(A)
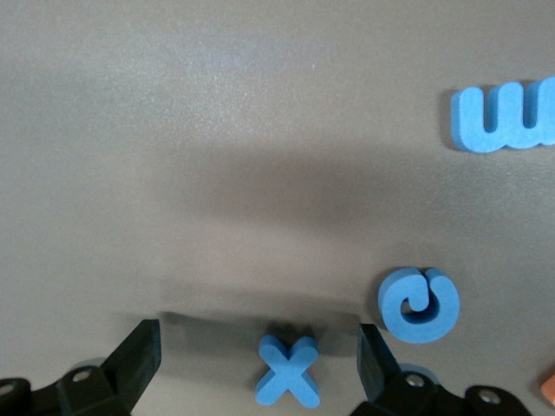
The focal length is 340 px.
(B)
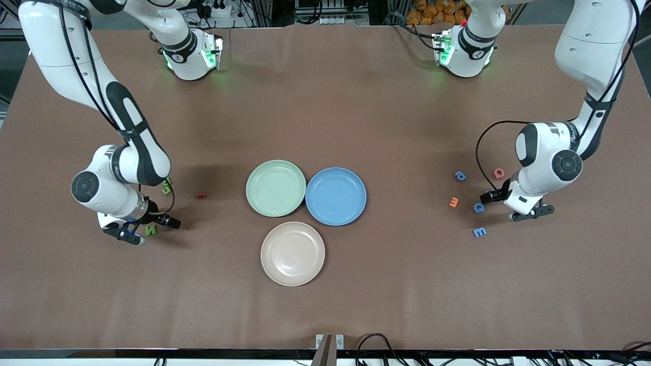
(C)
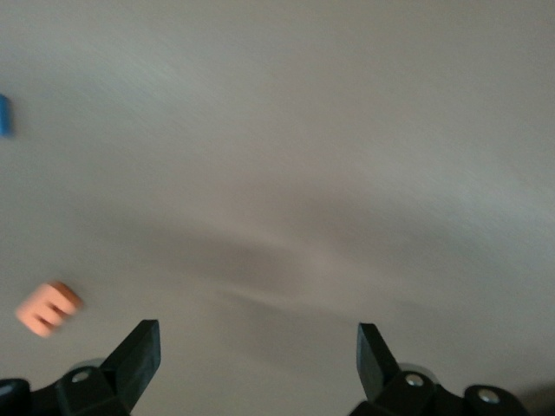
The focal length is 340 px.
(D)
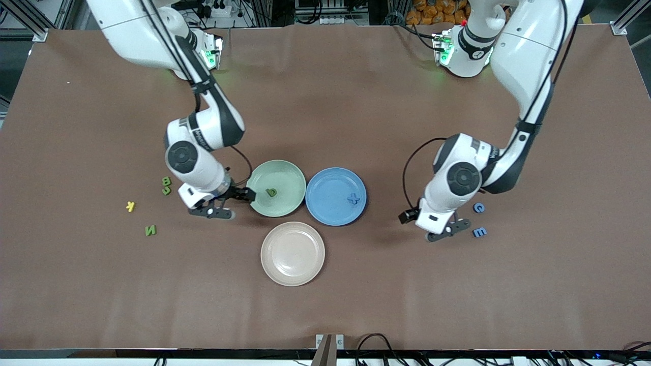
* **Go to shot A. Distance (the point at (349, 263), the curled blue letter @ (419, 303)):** 3.3 cm
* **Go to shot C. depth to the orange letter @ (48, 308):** 20.9 cm
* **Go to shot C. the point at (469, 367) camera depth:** 22.0 cm
